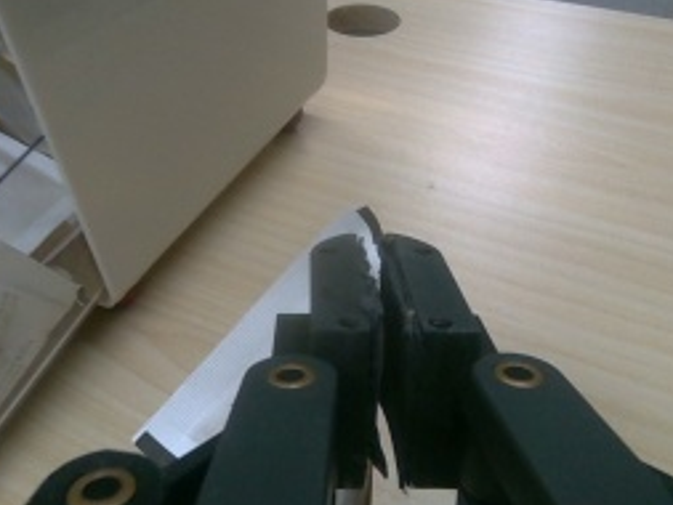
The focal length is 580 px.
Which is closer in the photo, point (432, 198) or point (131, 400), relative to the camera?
point (131, 400)

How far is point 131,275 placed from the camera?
0.18m

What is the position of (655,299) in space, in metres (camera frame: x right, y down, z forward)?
(0.114, 0.017, 0.211)

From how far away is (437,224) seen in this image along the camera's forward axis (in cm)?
23.6

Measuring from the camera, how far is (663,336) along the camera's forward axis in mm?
199

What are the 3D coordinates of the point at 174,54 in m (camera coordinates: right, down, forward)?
(-0.048, -0.058, 0.166)

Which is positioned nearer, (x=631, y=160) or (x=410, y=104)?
(x=631, y=160)

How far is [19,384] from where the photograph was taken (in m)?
0.16

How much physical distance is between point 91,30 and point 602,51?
0.984 feet

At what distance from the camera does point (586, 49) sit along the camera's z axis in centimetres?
33.9

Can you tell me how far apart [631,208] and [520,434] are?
0.21 m

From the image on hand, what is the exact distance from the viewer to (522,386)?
0.07 m

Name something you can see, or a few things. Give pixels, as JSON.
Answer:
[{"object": "white packet", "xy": [251, 354]}]

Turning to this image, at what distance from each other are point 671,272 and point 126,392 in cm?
19.8

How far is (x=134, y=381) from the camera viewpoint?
0.18 meters

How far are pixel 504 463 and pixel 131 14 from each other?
0.14m

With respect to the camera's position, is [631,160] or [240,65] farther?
[631,160]

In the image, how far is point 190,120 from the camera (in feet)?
0.60
